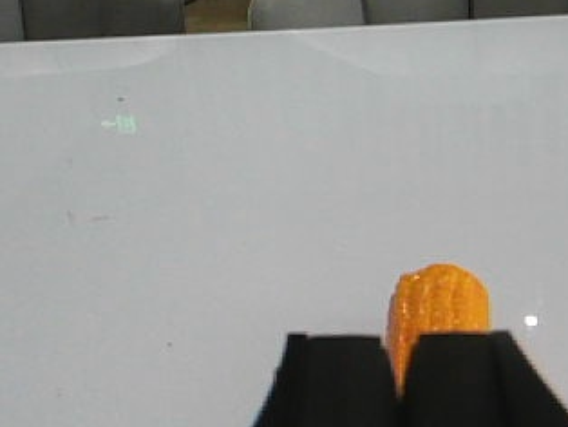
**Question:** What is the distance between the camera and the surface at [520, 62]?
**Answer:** 767 mm

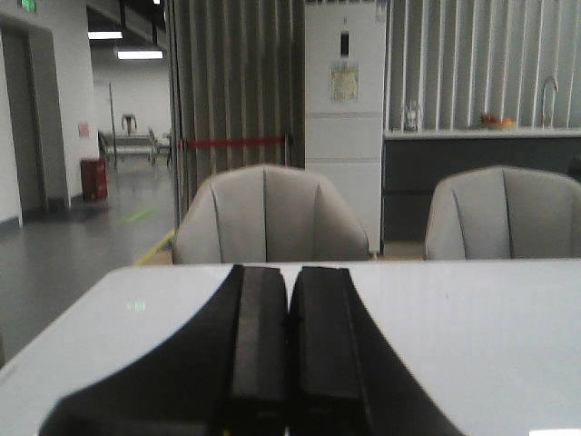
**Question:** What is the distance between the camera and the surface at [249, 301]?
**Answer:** 98 mm

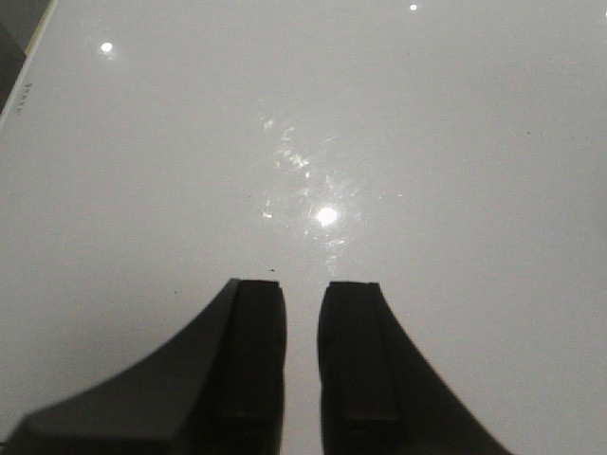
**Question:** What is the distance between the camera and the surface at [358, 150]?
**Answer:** 395 mm

